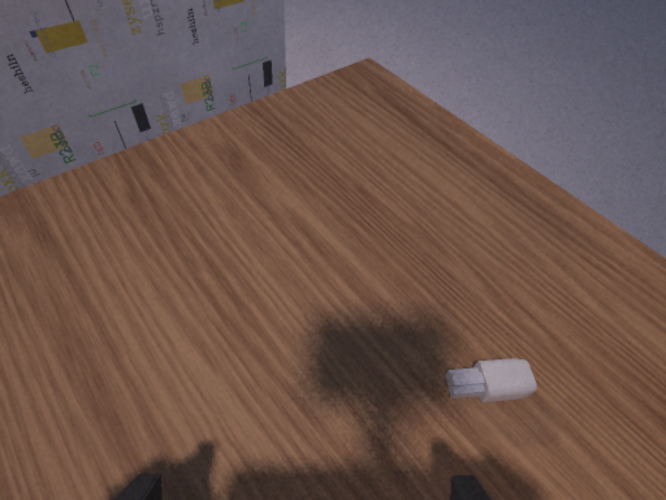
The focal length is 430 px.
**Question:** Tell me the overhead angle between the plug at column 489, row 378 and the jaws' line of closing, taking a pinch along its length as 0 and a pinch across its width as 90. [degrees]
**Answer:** ~6°.

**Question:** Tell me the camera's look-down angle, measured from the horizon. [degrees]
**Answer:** ~53°.

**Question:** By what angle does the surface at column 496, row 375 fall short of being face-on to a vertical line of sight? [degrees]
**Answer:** ~0°.

